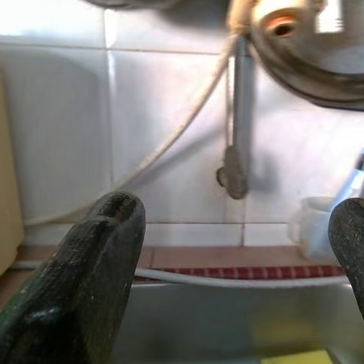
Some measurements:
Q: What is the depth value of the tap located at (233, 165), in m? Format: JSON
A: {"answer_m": 0.391}
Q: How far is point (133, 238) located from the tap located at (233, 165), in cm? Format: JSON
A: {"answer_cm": 30.9}
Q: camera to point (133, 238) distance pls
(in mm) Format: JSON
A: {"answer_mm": 93}
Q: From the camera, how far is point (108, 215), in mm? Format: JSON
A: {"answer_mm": 84}
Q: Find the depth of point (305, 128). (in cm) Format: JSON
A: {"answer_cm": 45.3}
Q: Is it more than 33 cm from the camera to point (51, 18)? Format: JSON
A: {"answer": true}
